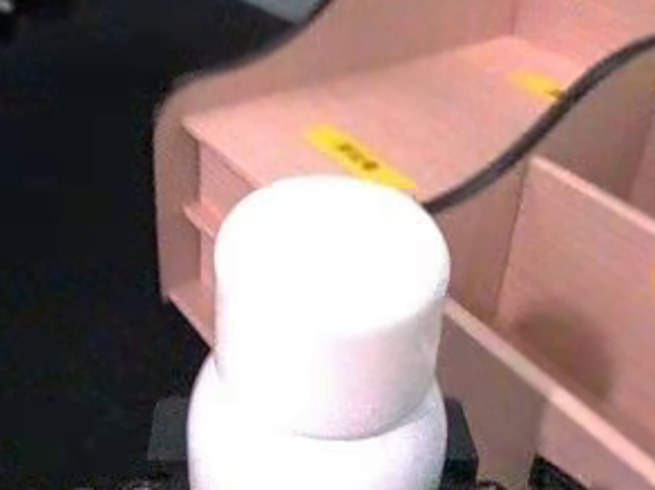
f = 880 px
greater camera distance (the surface at (325, 218), the surface at (171, 388)) = the surface at (171, 388)
the surface at (412, 372) distance from viewpoint = 124mm
the surface at (1, 417)–the surface at (171, 388) distance = 60mm
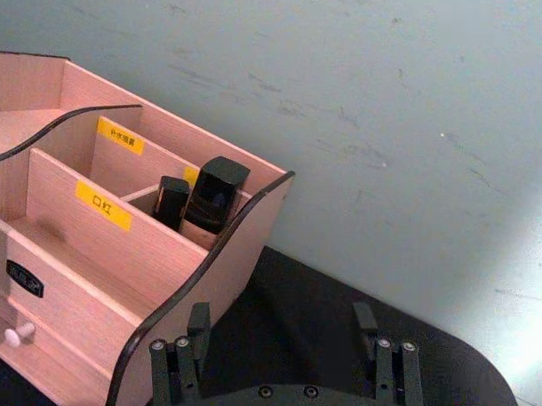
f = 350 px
greater camera distance (the surface at (237, 317), the surface at (458, 270)) = the surface at (458, 270)
the surface at (318, 179) distance from viewpoint = 405mm
the surface at (257, 103)–the surface at (318, 179) distance = 111mm
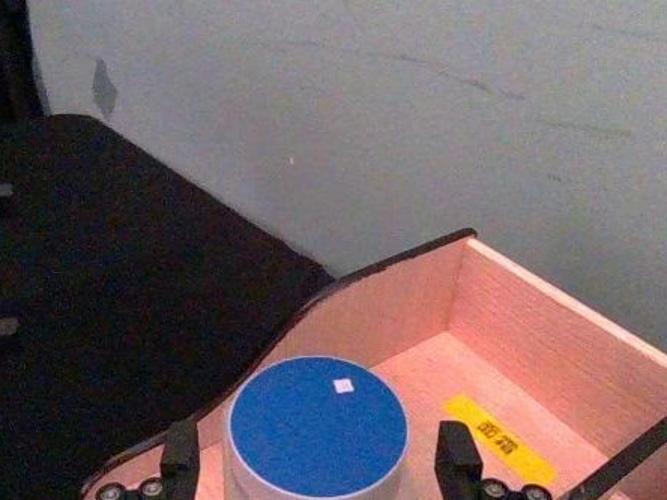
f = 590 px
greater camera distance (the surface at (463, 138), the surface at (532, 5)) = the surface at (463, 138)
the surface at (242, 338) distance from viewpoint = 409mm
the surface at (57, 404)–the surface at (463, 138) distance = 288mm
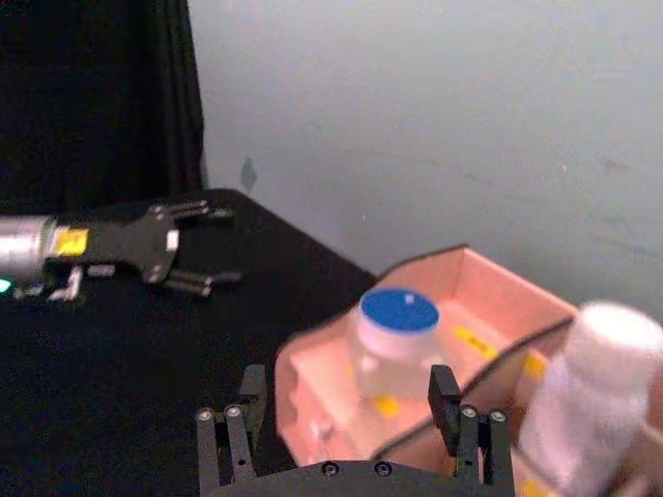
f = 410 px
greater camera distance (the surface at (497, 428), the surface at (47, 213)) = the surface at (47, 213)
the surface at (327, 175) distance from viewpoint = 616mm
the surface at (95, 465)–the surface at (327, 175) distance = 450mm
